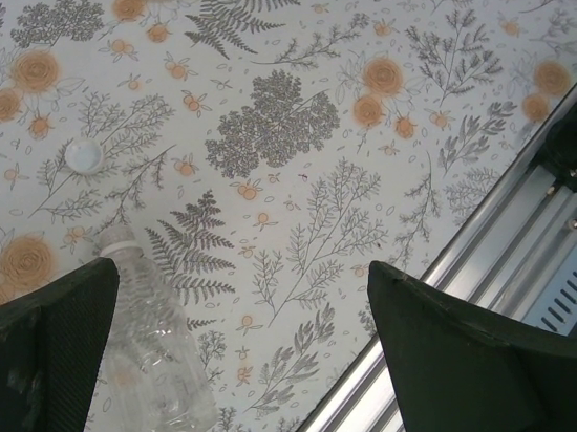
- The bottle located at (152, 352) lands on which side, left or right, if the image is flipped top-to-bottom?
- Left
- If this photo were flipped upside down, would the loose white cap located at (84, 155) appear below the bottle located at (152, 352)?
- Yes
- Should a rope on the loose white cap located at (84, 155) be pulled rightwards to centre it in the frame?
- Yes
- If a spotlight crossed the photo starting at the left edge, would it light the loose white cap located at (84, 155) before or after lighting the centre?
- Before
